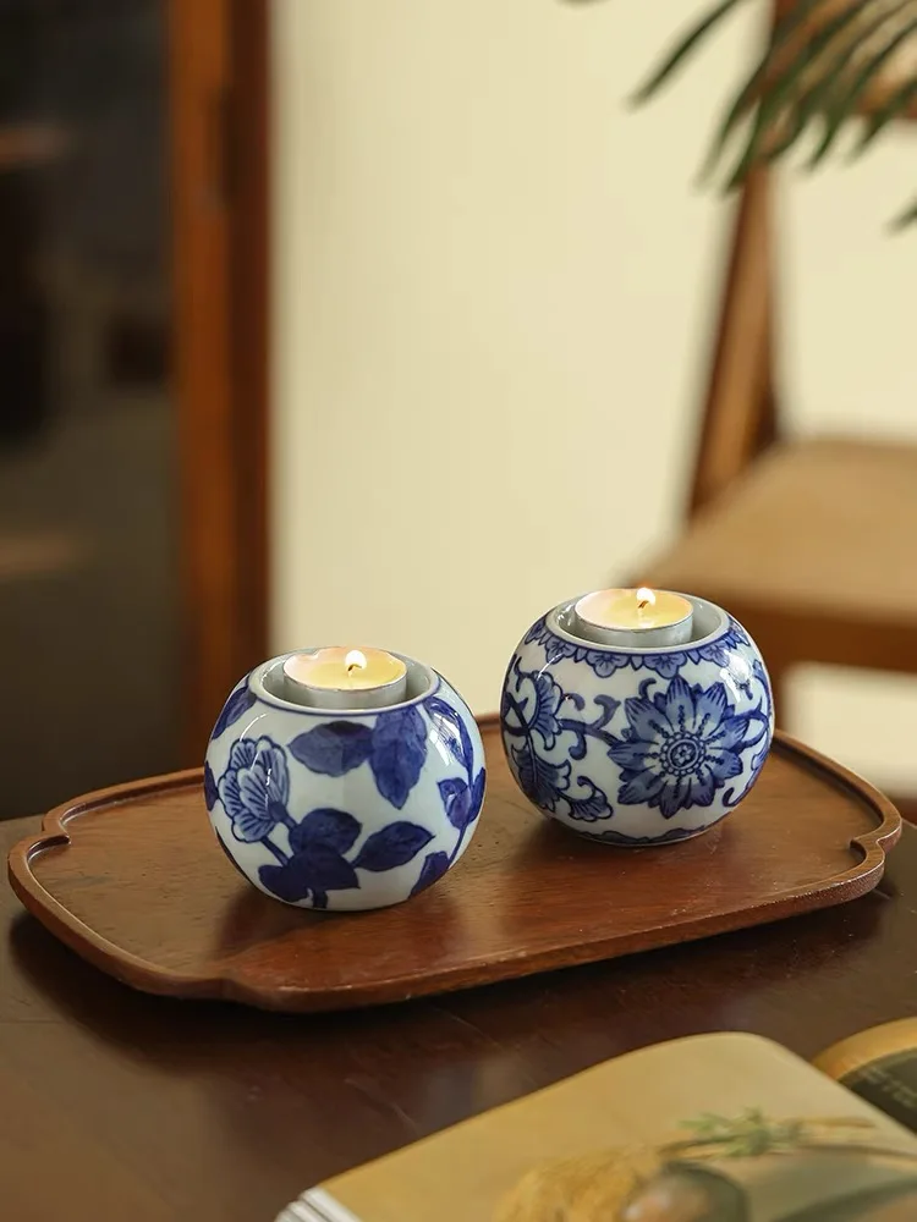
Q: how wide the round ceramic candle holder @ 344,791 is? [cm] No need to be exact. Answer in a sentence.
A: My estimate is 8 centimeters.
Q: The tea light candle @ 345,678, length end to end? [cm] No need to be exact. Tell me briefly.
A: Best guess, 4 centimeters.
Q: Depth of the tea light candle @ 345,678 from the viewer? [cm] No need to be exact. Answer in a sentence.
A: I'd say 87 centimeters.
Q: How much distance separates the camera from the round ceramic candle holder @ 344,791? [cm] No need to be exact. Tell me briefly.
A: Maybe 83 centimeters.
